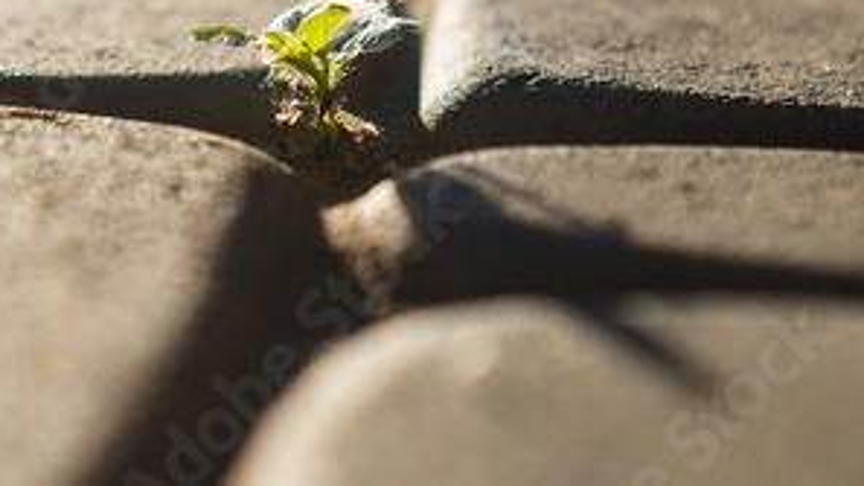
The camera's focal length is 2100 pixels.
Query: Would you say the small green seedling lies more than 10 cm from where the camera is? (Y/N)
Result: Y
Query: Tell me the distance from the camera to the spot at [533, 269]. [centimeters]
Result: Roughly 24.2 cm.
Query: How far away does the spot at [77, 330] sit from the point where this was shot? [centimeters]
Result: About 22.9 cm.
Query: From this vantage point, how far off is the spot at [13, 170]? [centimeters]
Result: It's 25.6 cm away.
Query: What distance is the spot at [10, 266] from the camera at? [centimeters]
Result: The spot at [10, 266] sits about 23.8 cm away.
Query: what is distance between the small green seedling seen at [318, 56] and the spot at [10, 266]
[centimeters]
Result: That's roughly 6.0 cm.
